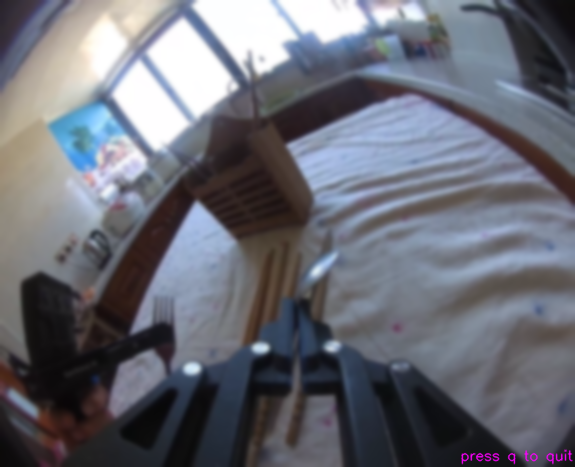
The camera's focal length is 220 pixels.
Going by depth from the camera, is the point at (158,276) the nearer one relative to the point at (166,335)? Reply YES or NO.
NO

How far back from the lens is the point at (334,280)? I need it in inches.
8.4 inches

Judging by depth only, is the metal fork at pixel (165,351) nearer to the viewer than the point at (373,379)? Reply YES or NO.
NO

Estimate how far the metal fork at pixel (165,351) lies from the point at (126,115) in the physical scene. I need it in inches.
111.4 inches

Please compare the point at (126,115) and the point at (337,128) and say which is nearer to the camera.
the point at (337,128)

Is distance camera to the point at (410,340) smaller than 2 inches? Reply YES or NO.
NO

